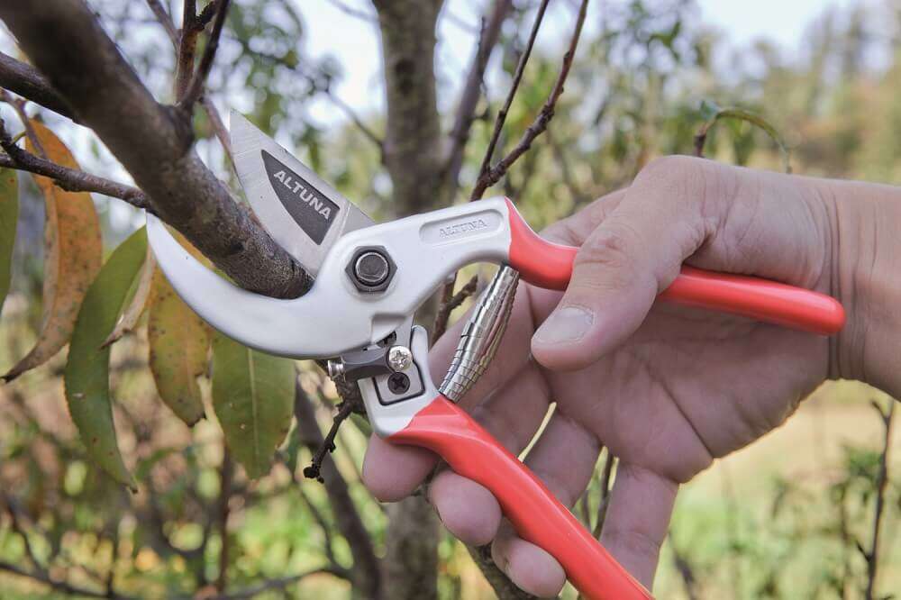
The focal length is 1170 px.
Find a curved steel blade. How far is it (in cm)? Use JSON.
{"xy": [290, 195], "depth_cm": 34.4}
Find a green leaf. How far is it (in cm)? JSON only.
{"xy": [97, 357], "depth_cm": 34.9}
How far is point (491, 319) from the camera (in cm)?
35.5
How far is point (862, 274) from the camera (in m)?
0.407
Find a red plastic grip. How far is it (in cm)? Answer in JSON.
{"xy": [686, 284], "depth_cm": 36.7}
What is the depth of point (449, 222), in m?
0.357
